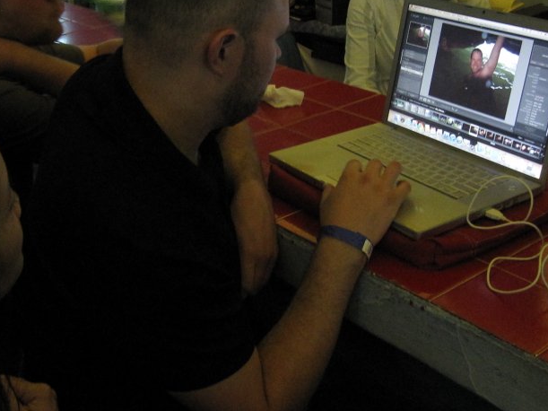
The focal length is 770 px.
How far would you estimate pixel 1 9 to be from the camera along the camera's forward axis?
1819 mm

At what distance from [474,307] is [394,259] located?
179 mm

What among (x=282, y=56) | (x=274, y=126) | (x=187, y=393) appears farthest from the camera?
(x=282, y=56)

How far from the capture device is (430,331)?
1228 millimetres

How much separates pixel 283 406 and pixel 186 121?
1.54 feet

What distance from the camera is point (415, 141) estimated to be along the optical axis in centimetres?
165

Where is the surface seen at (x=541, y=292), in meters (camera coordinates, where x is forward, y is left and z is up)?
(1.23, -0.41, -0.13)

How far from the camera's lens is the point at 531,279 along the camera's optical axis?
1.27 metres

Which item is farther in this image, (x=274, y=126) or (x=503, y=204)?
(x=274, y=126)

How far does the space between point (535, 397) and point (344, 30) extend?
115 inches

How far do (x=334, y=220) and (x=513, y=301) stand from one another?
1.00 ft

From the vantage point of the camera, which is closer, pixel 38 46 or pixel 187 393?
pixel 187 393

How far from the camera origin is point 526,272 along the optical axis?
4.22 feet

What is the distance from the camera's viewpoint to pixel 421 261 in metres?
1.30

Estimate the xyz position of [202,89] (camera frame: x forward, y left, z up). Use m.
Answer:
(1.22, 0.11, 0.19)

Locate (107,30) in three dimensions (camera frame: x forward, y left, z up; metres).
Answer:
(2.92, 0.65, 0.68)

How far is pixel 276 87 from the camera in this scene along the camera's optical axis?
2.15 m

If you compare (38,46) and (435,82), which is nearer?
(435,82)

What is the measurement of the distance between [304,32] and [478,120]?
2.58m

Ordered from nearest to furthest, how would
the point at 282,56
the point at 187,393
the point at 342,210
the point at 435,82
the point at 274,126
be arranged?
the point at 187,393 → the point at 342,210 → the point at 435,82 → the point at 274,126 → the point at 282,56

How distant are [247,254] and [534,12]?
8.46ft

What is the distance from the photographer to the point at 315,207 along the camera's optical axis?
1.48 meters

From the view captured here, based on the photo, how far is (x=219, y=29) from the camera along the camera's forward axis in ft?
3.92
